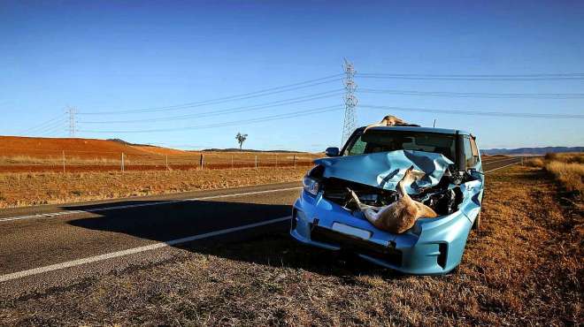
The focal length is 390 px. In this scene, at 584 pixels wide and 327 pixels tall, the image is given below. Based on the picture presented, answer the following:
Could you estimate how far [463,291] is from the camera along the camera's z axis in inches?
133

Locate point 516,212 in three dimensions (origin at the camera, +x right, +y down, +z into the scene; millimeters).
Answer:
(4652, 1018, 8055)

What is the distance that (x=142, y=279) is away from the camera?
3.55 meters

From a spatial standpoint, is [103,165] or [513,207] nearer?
[513,207]

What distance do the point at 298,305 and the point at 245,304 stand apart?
41 centimetres

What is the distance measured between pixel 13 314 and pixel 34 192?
1296 centimetres

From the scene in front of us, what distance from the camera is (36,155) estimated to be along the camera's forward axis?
4344 centimetres

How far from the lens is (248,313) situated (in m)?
2.86

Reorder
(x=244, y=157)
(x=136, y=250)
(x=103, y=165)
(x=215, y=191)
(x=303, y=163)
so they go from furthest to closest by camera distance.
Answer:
(x=244, y=157), (x=303, y=163), (x=103, y=165), (x=215, y=191), (x=136, y=250)

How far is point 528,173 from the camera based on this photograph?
24.2 metres

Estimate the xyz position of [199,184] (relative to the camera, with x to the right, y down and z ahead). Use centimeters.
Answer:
(-387, 87, 1625)

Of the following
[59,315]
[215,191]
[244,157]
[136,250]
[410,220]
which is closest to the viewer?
[59,315]

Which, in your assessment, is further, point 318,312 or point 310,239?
point 310,239

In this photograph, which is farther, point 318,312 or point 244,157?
point 244,157

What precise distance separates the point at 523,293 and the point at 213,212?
541 centimetres

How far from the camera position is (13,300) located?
3115 millimetres

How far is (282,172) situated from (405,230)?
954 inches

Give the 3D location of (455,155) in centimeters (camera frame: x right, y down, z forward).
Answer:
(233, -11, 555)

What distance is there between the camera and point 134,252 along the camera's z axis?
458cm

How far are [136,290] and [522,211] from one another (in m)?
7.96

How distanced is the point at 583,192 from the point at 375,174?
36.1 ft

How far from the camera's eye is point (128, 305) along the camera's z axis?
9.68 ft

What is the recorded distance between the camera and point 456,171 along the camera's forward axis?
4848 millimetres
